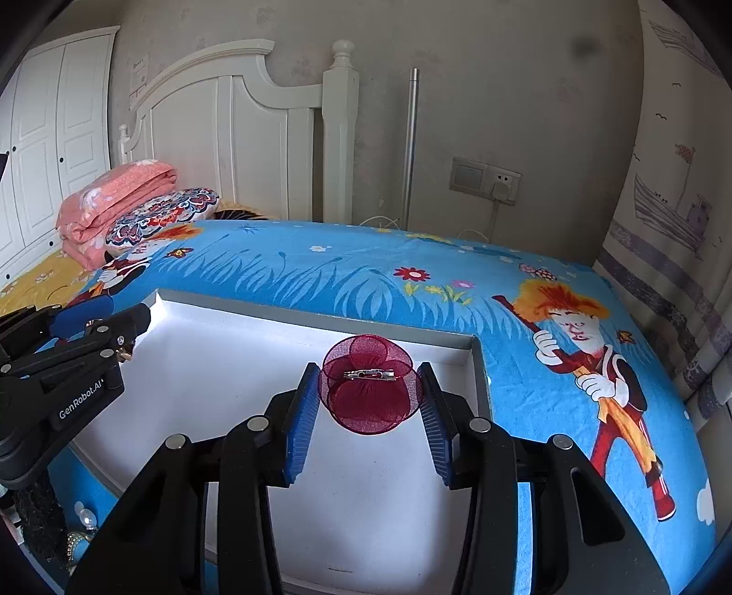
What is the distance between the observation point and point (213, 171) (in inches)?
33.19

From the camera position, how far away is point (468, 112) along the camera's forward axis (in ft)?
1.76

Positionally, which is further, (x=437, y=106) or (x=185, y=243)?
(x=437, y=106)

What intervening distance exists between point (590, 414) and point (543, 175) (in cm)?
60.6

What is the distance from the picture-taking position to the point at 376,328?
19.9 cm

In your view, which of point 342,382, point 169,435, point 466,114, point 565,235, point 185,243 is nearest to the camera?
point 342,382

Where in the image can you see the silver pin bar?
(368, 375)

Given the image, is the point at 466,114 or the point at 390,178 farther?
the point at 390,178

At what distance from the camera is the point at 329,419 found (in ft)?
0.54

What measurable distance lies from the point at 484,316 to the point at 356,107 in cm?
64.5

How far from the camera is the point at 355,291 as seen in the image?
28.5 cm

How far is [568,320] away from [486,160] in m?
0.49

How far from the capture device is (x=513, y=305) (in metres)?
0.28

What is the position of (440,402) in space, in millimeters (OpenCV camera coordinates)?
(23, 31, 83)

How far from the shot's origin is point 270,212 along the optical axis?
0.85 meters

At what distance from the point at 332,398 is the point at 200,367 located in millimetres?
145

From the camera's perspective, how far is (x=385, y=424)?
0.314 feet

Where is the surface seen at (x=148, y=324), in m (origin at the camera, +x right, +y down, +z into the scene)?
(-0.139, 0.014, 0.138)
